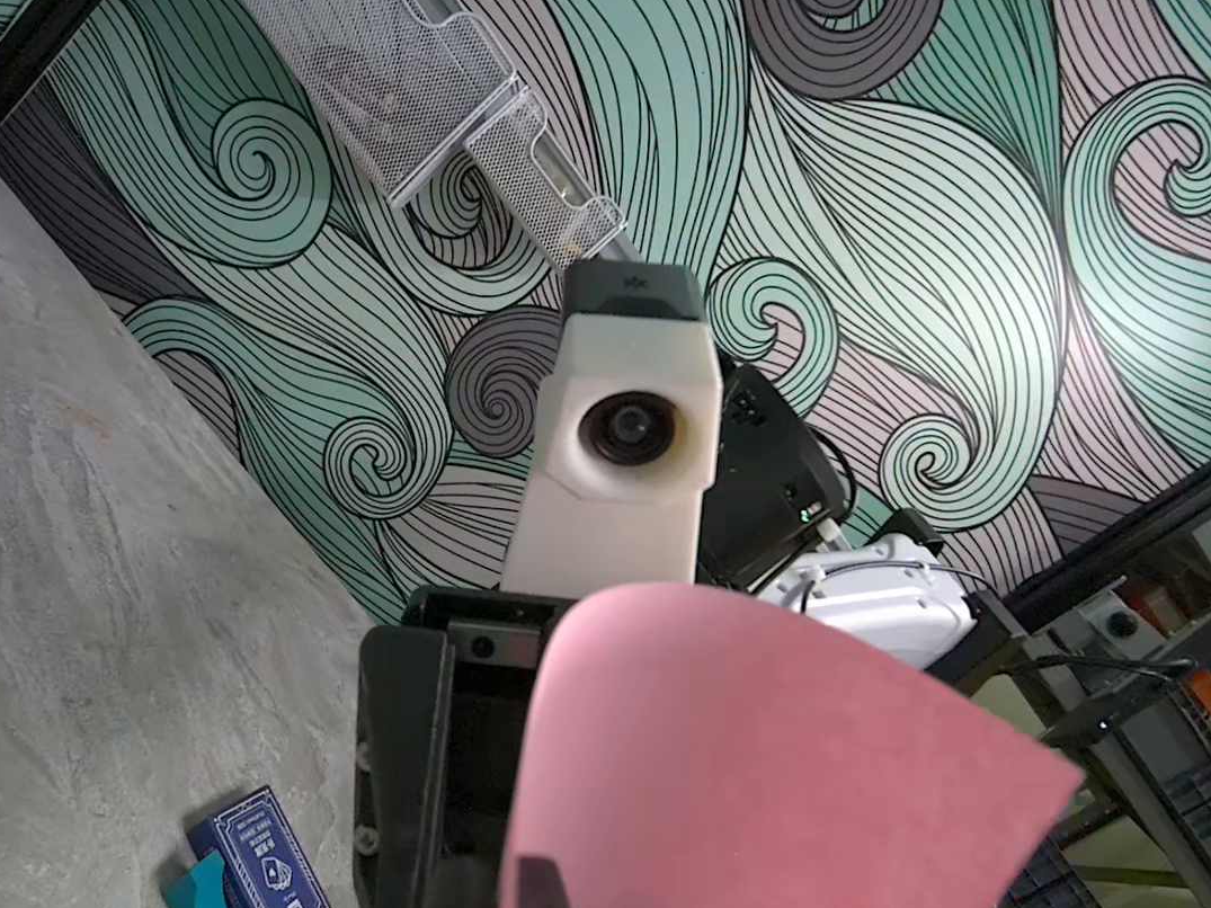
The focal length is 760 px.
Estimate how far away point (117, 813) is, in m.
0.42
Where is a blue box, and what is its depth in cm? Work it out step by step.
Pixel: (273, 892)
Edge pixels: (227, 901), (305, 856)
Size in pixels = sqrt((305 - 227)^2 + (901 - 856)^2) = 90 px
Physical size ≈ 5.6 cm
Distance = focal length * physical size / size in pixels = 760 * 5.6 / 90 = 47.3 cm
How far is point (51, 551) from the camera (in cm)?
50.0
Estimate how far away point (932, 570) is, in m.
0.43
